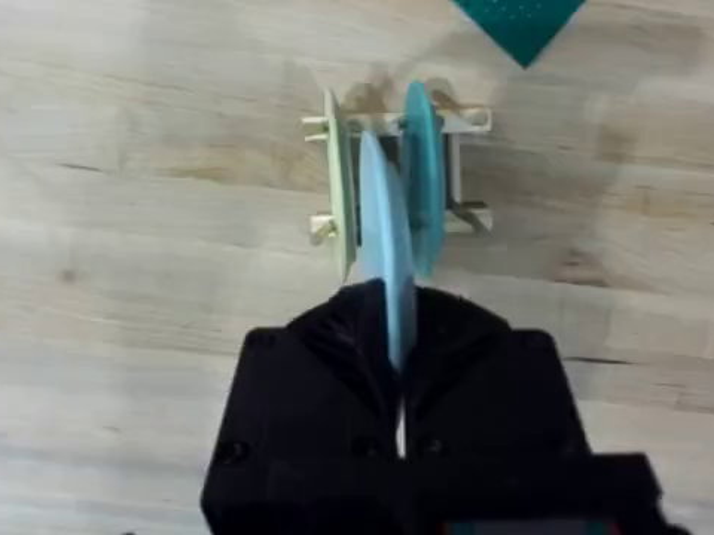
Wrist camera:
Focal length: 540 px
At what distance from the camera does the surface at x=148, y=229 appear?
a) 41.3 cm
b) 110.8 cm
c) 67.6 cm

a)

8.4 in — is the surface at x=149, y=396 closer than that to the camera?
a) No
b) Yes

a)

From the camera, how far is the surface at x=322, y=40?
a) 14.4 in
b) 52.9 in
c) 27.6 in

a)

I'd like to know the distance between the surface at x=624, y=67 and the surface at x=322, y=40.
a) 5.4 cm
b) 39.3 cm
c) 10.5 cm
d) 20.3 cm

d)

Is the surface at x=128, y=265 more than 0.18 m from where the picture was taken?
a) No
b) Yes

b)

